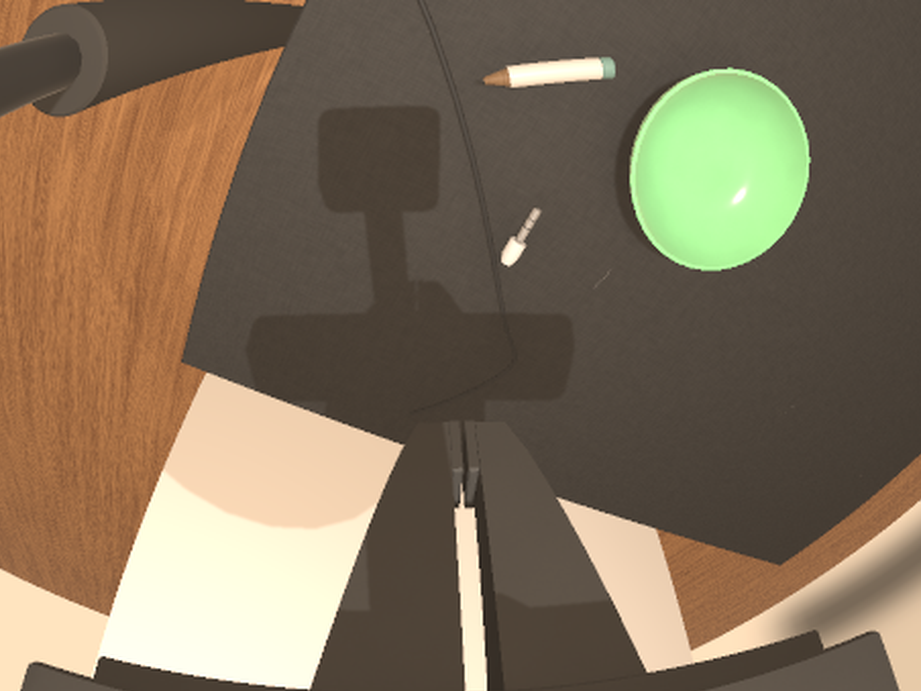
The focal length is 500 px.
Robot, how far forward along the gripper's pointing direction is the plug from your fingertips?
26.4 cm
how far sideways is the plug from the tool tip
6.7 cm right
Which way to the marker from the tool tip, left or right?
right
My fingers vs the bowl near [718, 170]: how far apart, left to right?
22.6 cm right
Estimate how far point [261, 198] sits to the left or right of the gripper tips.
12.8 cm left
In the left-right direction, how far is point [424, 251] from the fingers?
0.4 cm left
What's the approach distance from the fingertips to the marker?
25.7 cm
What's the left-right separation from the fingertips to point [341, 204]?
6.7 cm left
